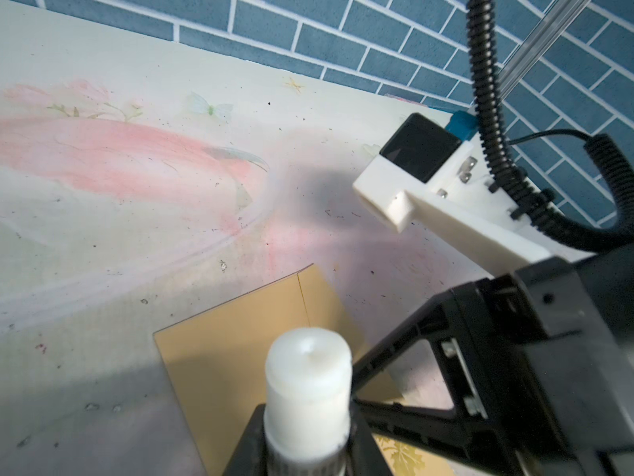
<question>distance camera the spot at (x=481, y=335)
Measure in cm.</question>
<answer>10.3</answer>
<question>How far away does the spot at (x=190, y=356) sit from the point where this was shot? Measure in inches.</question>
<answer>5.1</answer>
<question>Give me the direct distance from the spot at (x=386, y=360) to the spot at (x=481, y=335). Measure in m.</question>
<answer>0.041</answer>
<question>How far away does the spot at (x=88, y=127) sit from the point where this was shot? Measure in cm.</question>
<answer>19.3</answer>
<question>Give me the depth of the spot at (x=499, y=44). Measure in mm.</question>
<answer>561</answer>
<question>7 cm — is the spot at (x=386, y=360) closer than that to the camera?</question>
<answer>nope</answer>
